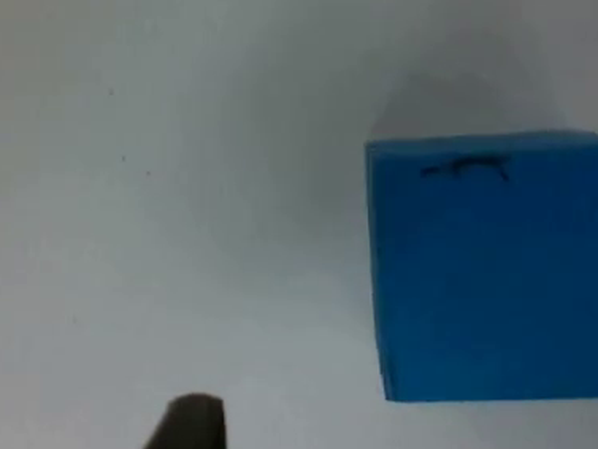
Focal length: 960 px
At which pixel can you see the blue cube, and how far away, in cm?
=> 508,268, 19 cm
